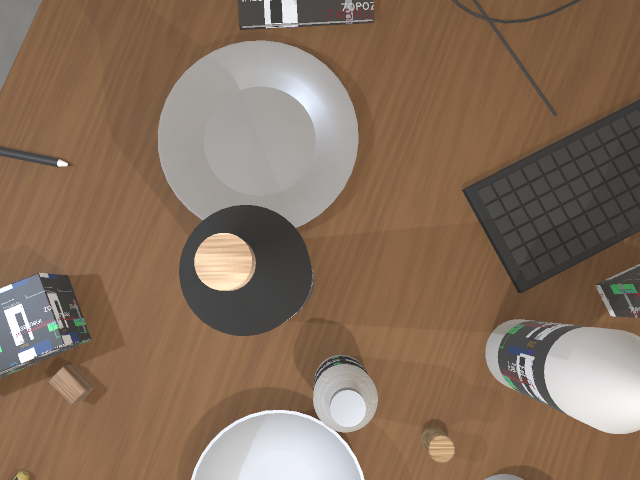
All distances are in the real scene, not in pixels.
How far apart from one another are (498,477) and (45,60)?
68.9 cm

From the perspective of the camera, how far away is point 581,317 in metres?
0.575

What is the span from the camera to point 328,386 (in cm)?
46.1

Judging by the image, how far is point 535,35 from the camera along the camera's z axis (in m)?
0.611

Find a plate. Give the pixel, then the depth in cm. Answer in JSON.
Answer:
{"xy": [258, 132], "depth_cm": 59.3}

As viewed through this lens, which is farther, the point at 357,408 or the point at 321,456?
the point at 321,456

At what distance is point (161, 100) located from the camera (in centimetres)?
60.1

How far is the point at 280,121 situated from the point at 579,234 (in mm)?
356

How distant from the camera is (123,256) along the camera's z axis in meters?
0.581

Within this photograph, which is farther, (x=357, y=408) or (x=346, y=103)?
(x=346, y=103)

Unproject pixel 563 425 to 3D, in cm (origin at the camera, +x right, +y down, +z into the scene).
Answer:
(26.4, 20.1, 56.2)

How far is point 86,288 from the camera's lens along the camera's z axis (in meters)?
0.577

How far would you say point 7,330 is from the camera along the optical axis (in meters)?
0.511

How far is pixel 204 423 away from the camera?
56.2 cm

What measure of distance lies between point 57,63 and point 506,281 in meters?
0.573

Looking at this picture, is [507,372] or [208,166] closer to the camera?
[507,372]

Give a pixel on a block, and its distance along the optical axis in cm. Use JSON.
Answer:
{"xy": [71, 384], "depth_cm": 54.2}

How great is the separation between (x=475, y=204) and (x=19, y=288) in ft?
1.581

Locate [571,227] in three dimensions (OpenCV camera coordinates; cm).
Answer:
(27.5, -1.4, 56.9)
